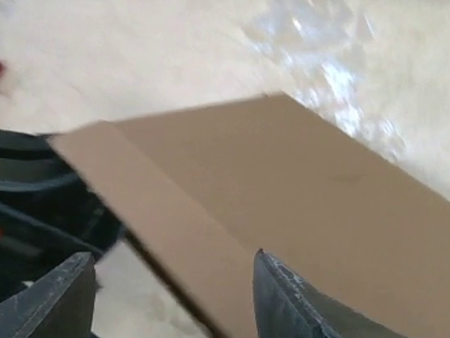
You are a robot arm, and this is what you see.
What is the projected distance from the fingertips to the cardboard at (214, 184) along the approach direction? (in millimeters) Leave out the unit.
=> 64
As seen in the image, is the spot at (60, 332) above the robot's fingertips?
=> no
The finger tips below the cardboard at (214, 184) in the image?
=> yes
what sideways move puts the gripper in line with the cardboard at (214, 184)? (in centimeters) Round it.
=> right by 2
